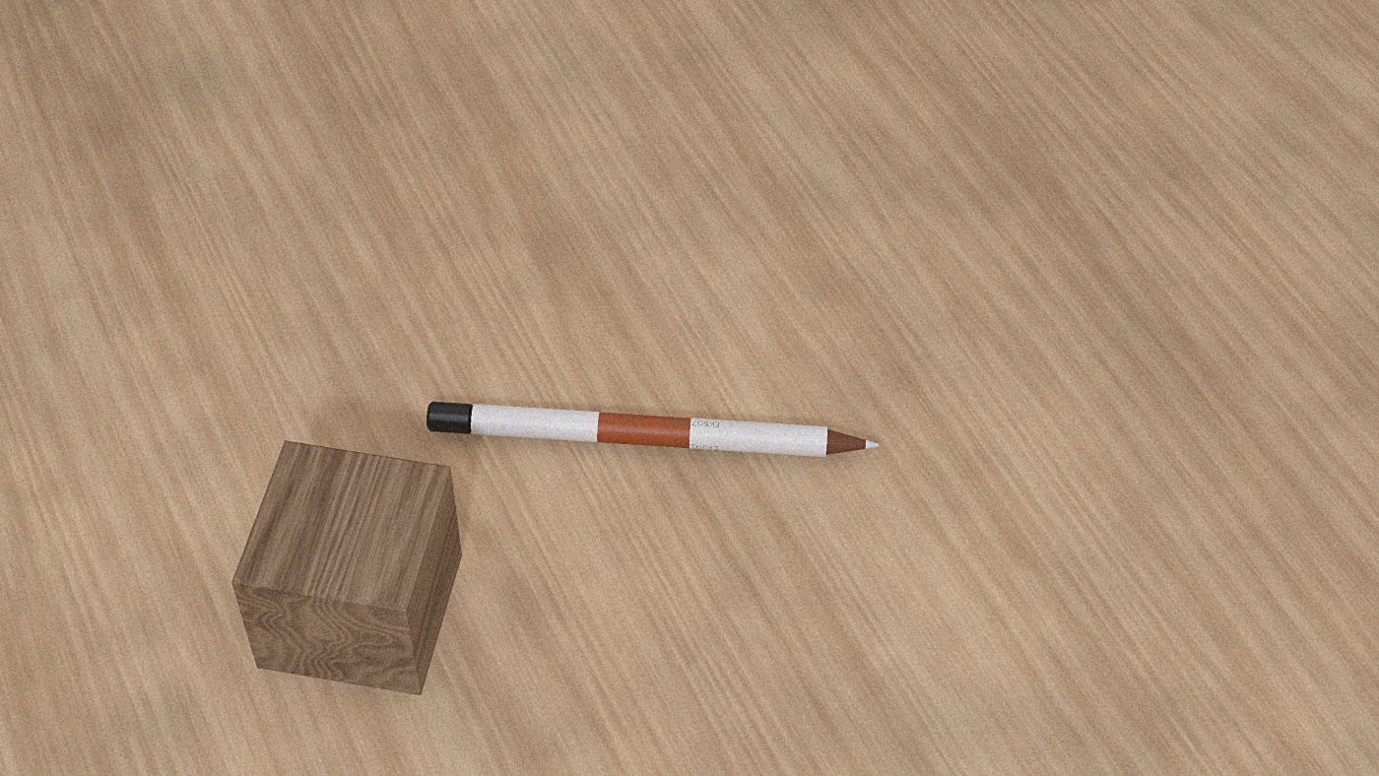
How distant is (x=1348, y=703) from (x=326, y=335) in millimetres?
344

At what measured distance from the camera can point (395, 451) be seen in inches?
25.81

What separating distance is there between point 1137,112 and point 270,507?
0.359 m

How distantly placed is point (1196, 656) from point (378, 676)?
0.797 ft

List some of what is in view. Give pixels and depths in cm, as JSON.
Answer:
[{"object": "cube", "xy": [350, 567], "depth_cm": 57.0}]

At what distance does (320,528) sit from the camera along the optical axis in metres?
0.578

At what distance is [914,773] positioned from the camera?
0.589m

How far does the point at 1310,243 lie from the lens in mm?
717

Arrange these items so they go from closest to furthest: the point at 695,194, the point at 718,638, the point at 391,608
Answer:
the point at 391,608, the point at 718,638, the point at 695,194

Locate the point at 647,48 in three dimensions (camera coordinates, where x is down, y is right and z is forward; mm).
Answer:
(-128, -16, 772)

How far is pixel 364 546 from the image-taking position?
57.4 cm

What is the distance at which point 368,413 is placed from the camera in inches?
26.17

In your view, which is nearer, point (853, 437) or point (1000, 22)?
point (853, 437)

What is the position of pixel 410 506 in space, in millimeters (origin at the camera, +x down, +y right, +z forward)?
(34, -79, 583)

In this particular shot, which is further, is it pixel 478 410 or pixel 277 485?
pixel 478 410

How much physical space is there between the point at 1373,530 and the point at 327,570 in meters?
0.324

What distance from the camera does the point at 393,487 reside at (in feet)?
1.924

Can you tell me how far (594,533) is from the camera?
2.093 ft
